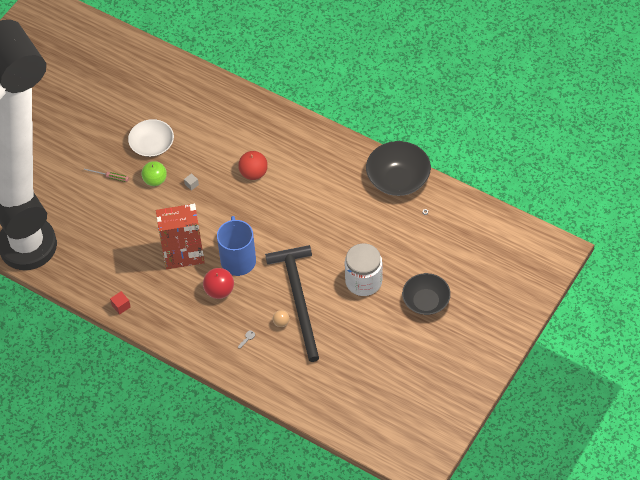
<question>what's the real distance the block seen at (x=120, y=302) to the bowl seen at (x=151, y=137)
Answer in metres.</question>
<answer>About 0.51 m</answer>
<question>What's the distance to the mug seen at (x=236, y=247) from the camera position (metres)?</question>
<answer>About 4.37 m</answer>
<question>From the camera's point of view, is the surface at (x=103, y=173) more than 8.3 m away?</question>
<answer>No</answer>
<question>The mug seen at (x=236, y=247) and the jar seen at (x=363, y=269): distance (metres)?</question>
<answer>About 0.35 m</answer>
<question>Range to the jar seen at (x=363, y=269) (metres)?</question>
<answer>About 4.21 m</answer>
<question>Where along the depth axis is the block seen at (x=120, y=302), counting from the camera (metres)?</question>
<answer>About 4.26 m</answer>
